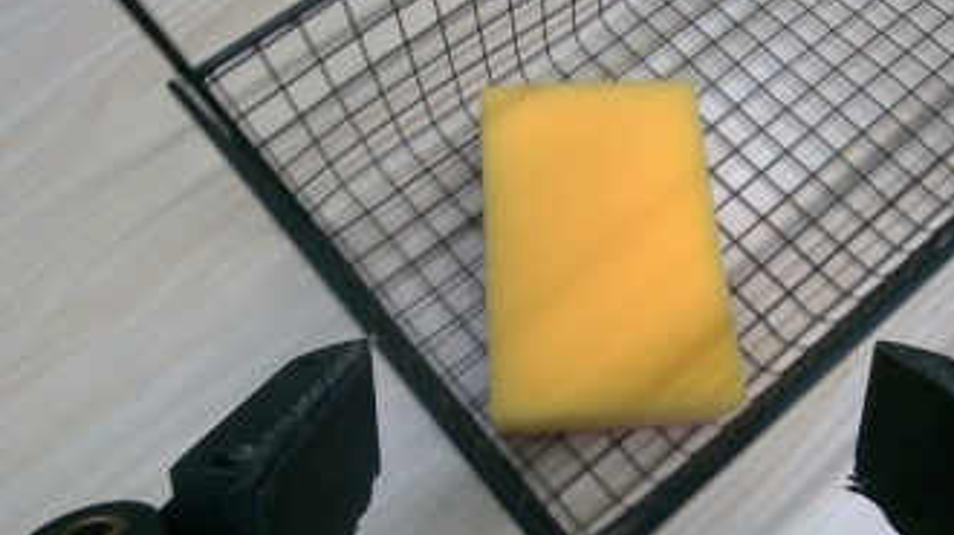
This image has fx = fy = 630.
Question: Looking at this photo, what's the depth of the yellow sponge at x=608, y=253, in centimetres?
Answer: The camera is 17.6 cm from the yellow sponge at x=608, y=253.

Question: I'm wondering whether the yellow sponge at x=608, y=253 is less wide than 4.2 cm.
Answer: No

